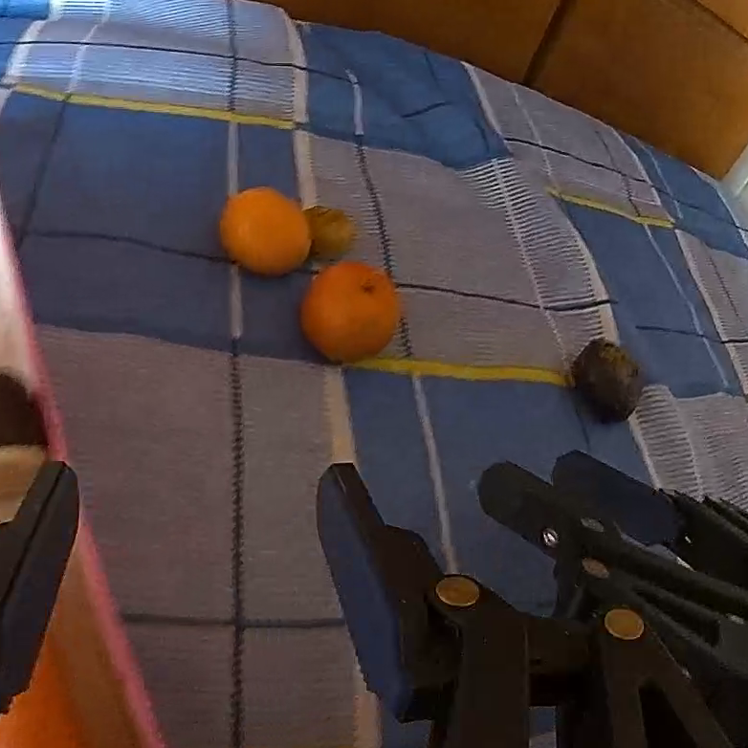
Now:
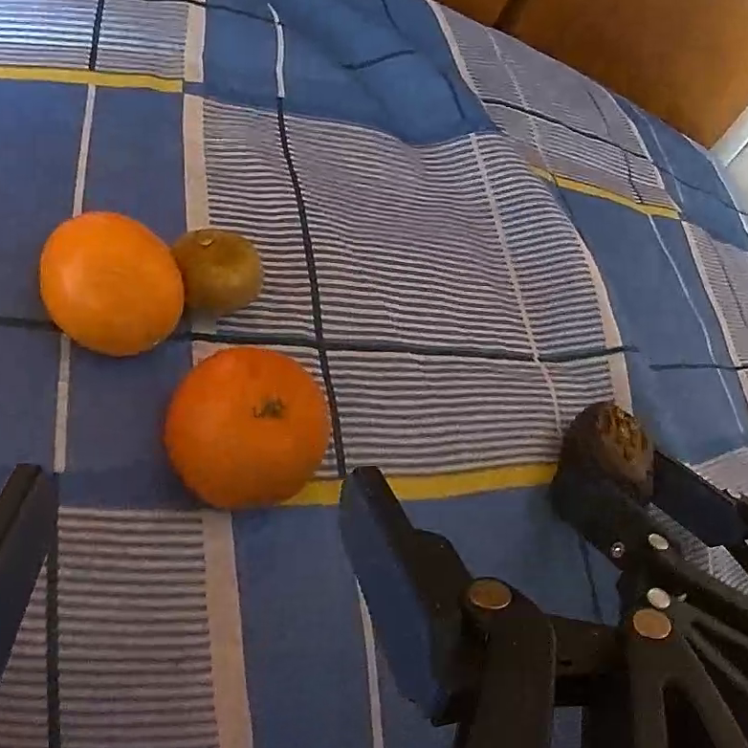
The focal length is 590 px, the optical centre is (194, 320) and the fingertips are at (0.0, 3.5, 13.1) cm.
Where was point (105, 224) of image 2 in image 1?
[261, 195]
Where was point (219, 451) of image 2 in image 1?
[338, 314]
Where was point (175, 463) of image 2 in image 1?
[308, 333]
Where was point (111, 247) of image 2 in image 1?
[265, 208]
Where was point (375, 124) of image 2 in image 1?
[424, 153]
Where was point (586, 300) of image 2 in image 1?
[581, 272]
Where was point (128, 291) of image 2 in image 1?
[276, 235]
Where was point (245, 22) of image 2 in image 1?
[333, 82]
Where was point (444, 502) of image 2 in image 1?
[477, 383]
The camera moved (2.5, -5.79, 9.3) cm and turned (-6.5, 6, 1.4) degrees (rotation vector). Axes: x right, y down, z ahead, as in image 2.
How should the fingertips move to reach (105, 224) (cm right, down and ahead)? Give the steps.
In image 1: (261, 195)
Lens distortion: small
Without the rotation = (261, 195) rotated by (6.5, -6, -1.4) degrees = (196, 123)
Shift in y = 123 − 224 = -101 px
Pixels from centre = 123 − 320 = -197 px
Depth = (focal length × move down − pixels from centre × move ahead) ÷ shift = (590 × (-5.79) − (-197) × 9.3) ÷ (-101) = (-3416.1 − (-1832.1)) ÷ (-101) = -1584 ÷ (-101) = 15.7 cm
Right of the camera = (x − centre x) × depth ÷ focal length = (105 − 194) × 15.7 ÷ 590 = -2.4 cm
Down from the camera = (y − centre y) × depth ÷ focal length = (224 − 320) × 15.7 ÷ 590 = -2.6 cm
From the fingertips = (right, down, depth) − fingertips = (-2.4, -2.6, 15.7) − (0.0, 3.5, 13.1) = (-2.4, -6.1, 2.6) cm
If I closed now, would that point be between the fingertips? no
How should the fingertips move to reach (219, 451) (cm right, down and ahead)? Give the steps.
In image 1: (338, 314)
Lens distortion: small
Without the rotation = (338, 314) rotated by (6.5, -6, -1.4) degrees = (274, 245)
Shift in y = 245 − 451 = -206 px
Pixels from centre = 245 − 320 = -75 px
Depth = (focal length × move down − pixels from centre × move ahead) ÷ shift = (590 × (-5.79) − (-75) × 9.3) ÷ (-206) = (-3416.1 − (-697.5)) ÷ (-206) = -2718.6 ÷ (-206) = 13.2 cm
Right of the camera = (x − centre x) × depth ÷ focal length = (219 − 194) × 13.2 ÷ 590 = 0.6 cm
Down from the camera = (y − centre y) × depth ÷ focal length = (451 − 320) × 13.2 ÷ 590 = 2.9 cm
From the fingertips = (right, down, depth) − fingertips = (0.6, 2.9, 13.2) − (0.0, 3.5, 13.1) = (0.6, -0.6, 0.1) cm
If I closed now, would that point be between the fingertips? yes
